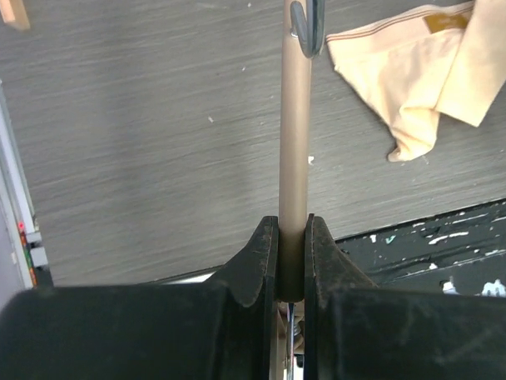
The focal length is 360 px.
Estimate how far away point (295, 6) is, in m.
0.11
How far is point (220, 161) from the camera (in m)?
0.42
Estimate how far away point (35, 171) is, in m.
0.41
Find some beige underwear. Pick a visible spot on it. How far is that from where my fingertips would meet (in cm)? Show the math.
Where the fingertips would meet: at (287, 225), depth ~ 14.9 cm
Beige underwear: at (424, 67), depth ~ 38.4 cm
Ahead = object depth - fingertip depth = 38.4 - 14.9 = 23.5 cm
Right of the fingertips ~ 14.3 cm
Down from the fingertips ~ -14.1 cm
Total distance = sqrt(ahead**2 + right**2 + down**2) = sqrt(23.5**2 + 14.3**2 + (-14.1)**2) = 30.9 cm
